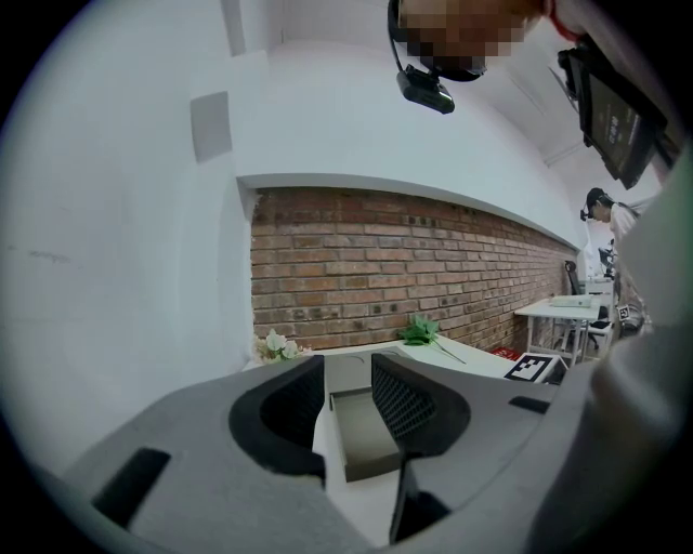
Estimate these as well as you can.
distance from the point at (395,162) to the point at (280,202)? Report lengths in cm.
52.1
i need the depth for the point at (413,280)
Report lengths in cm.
73.4
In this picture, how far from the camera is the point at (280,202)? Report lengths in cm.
64.9
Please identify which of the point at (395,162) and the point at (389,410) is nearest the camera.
point at (389,410)
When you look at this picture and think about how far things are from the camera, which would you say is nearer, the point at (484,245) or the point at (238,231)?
point at (238,231)
